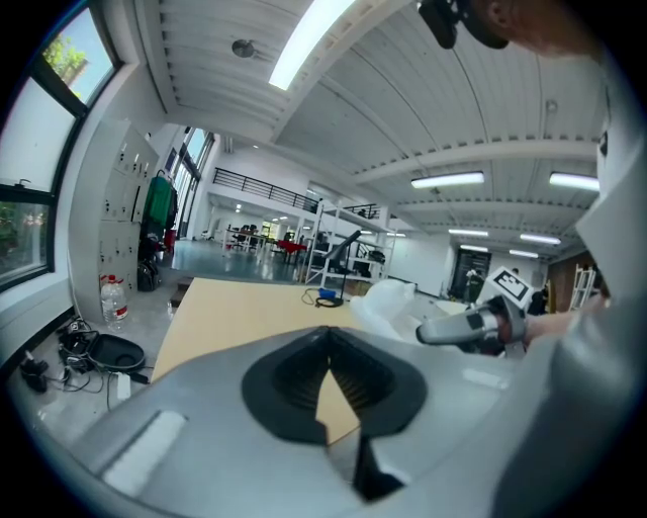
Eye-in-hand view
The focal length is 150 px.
Point <236, 331> lies at roughly 0.46 meters from the camera.
The direct distance between point <412, 246> and point <210, 211> works out to 8.56 meters.
Seen from the camera, of point <210, 211> and point <262, 309> the further one is point <210, 211>.
The image puts point <424, 184> at a depth of 2.05 meters.
Point <345, 321> has a depth from the camera of 0.74 meters.
Of point <423, 143> and point <412, 246>, the one nearer the lens is point <423, 143>.
